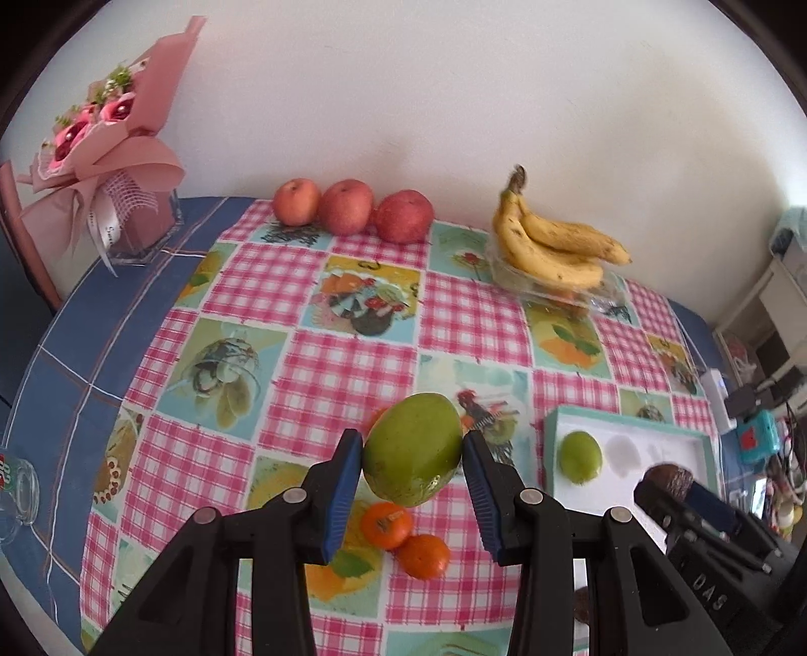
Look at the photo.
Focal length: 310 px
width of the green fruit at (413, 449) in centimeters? roughly 3.5 cm
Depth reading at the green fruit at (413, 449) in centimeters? roughly 10.7 cm
